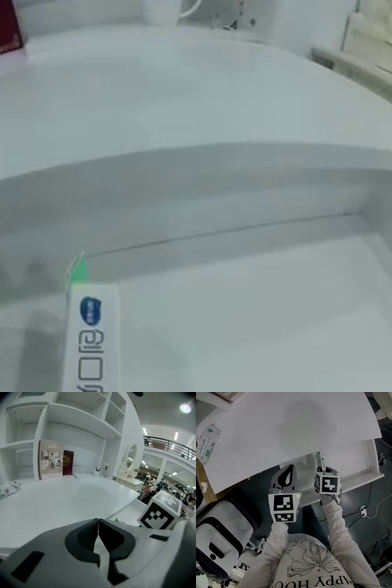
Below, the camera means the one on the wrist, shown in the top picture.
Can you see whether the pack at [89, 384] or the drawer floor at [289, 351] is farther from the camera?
The drawer floor
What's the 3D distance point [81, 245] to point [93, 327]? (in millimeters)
~119mm
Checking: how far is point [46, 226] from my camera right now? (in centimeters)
~16.8cm
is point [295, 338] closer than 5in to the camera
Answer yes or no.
No
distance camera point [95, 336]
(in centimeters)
~8.5cm
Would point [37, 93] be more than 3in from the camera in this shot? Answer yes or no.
Yes
